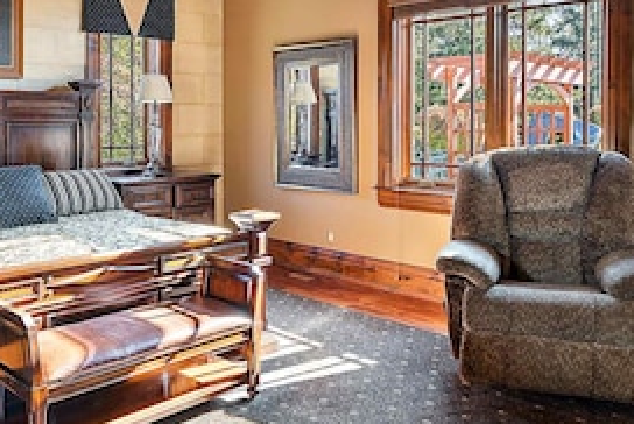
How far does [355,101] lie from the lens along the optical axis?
215 inches

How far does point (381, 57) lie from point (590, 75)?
163 centimetres

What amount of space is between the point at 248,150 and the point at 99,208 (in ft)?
6.51

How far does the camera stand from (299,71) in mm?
5908

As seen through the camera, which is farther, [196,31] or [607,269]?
[196,31]

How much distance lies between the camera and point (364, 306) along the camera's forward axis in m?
4.97

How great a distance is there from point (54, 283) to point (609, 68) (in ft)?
10.9

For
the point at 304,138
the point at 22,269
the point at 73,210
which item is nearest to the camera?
the point at 22,269

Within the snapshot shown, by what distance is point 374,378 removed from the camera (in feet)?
11.8

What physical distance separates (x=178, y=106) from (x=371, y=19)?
2064 mm

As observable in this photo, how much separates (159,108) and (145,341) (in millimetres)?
3678

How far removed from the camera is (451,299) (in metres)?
3.65

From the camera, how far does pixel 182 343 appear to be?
9.64 ft

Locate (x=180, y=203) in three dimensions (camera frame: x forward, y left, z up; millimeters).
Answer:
(5740, 1168, 91)

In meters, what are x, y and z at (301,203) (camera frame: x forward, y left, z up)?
(6.05, 0.14, 0.10)

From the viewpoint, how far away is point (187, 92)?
630cm

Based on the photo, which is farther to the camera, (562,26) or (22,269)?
(562,26)

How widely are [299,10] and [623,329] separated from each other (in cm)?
385

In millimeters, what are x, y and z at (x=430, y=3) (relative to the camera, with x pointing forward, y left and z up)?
(4898, -838, 1567)

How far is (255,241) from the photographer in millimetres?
3533

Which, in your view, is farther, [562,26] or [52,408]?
[562,26]

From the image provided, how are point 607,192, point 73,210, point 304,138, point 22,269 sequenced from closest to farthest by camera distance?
point 22,269 < point 607,192 < point 73,210 < point 304,138

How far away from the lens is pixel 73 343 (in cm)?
271
